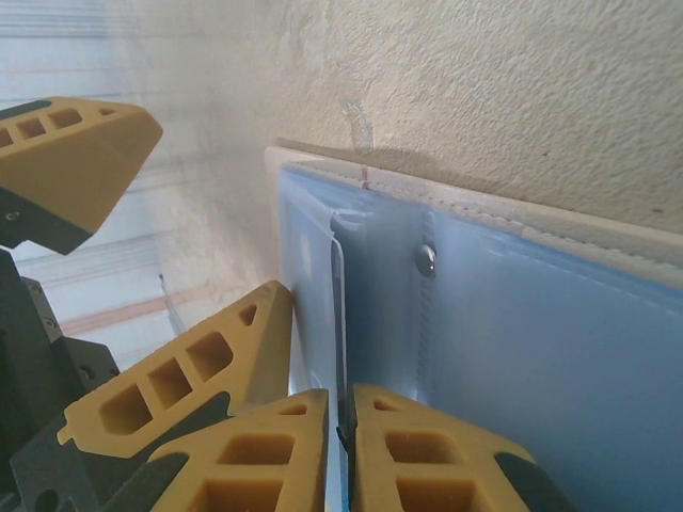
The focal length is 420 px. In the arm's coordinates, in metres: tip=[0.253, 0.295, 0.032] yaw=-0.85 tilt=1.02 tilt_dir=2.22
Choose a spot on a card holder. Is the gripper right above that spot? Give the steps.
Card holder: pixel (512, 341)
Going straight down, the gripper lands at: (410, 375)
Error right in the image ≈ 0.025 m
Error up in the image ≈ 0.025 m
Image right, in the arm's axes = (cos(yaw), sin(yaw)) = (cos(-0.85), sin(-0.85)) = (0.660, -0.751)
Image up, in the arm's axes = (-sin(yaw), cos(yaw)) = (0.751, 0.660)
Move = error right × image right + error up × image up = 0.025 × (0.660, -0.751) + 0.025 × (0.751, 0.660) = (0.035, -0.002) m
Target = tip + move = (0.253, 0.295) + (0.035, -0.002) = (0.288, 0.293) m
Length of the move = √(0.035² + (-0.002)²) = 0.035 m
Lined up (within 0.02 m)? 0.035 ≥ 0.02, so no
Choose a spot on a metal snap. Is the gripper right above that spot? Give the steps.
Metal snap: pixel (426, 257)
Going straight down, the gripper lands at: (410, 375)
Error right in the image ≈ 0.002 m
Error up in the image ≈ 0.033 m
Image right, in the arm's axes = (cos(yaw), sin(yaw)) = (cos(-0.85), sin(-0.85)) = (0.660, -0.751)
Image up, in the arm's axes = (-sin(yaw), cos(yaw)) = (0.751, 0.660)
Move = error right × image right + error up × image up = 0.002 × (0.660, -0.751) + 0.033 × (0.751, 0.660) = (0.026, 0.020) m
Target = tip + move = (0.253, 0.295) + (0.026, 0.020) = (0.279, 0.315) m
Length of the move = √(0.026² + 0.020²) = 0.033 m
Lined up (within 0.02 m)? 0.033 ≥ 0.02, so no
